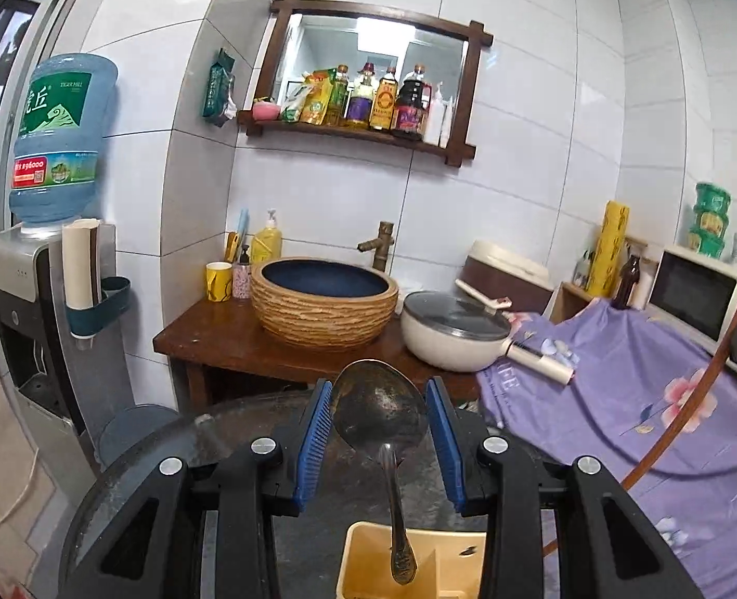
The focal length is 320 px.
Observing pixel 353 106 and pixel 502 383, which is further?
pixel 353 106

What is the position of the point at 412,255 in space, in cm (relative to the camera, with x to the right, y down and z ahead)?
(14.9, -14.9, 106.7)

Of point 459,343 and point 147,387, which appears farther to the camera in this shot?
point 147,387

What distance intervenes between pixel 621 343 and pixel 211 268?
1250 mm

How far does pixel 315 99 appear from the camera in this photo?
0.81 metres

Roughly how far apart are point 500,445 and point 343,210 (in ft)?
3.28

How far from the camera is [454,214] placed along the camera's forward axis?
3.364 feet

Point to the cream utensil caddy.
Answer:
(366, 578)

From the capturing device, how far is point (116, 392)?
26.51 inches

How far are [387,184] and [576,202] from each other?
74.1 centimetres

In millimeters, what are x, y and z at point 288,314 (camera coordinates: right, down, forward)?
(-171, 32, 667)

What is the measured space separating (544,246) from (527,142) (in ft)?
1.29

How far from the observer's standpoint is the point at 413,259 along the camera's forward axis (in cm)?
107.1

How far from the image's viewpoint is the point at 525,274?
861 millimetres

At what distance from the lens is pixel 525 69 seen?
83.9 cm

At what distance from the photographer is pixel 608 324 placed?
2.632 feet

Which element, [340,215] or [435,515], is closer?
[435,515]

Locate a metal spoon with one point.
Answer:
[380,412]

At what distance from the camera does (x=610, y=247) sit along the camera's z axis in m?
0.88
